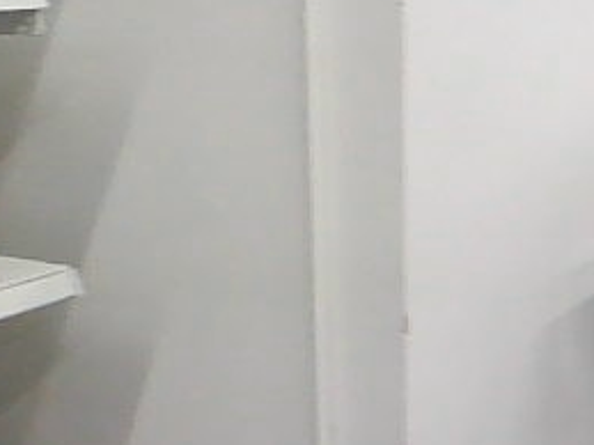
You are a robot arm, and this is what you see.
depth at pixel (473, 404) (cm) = 141.9
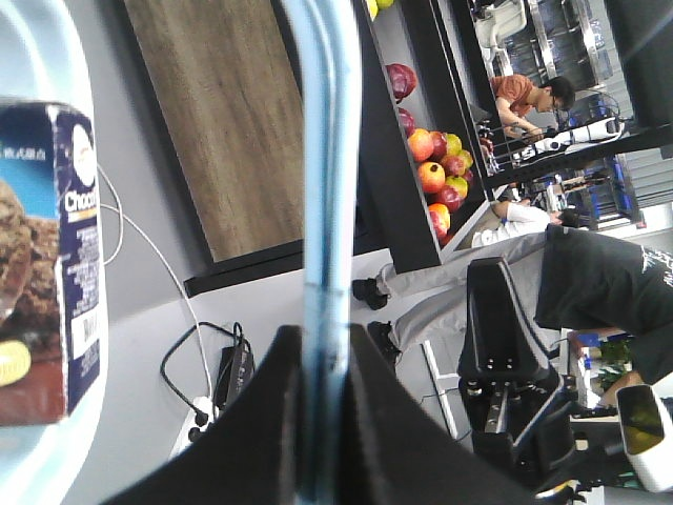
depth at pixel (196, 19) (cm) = 124.2
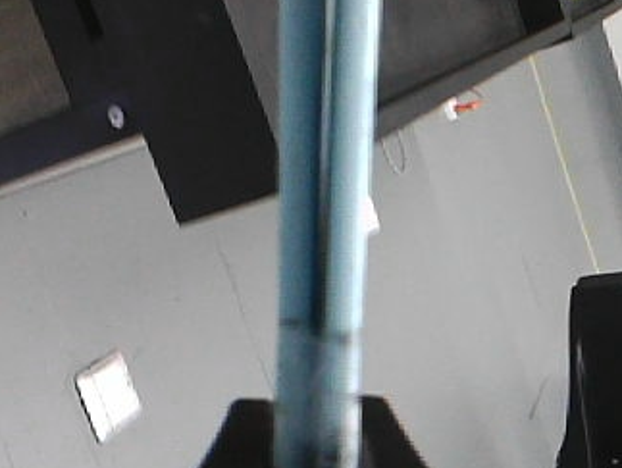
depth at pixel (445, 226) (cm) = 336.0
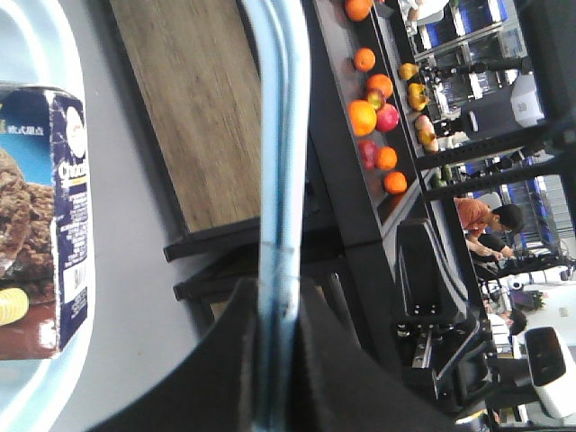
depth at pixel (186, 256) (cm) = 147.8
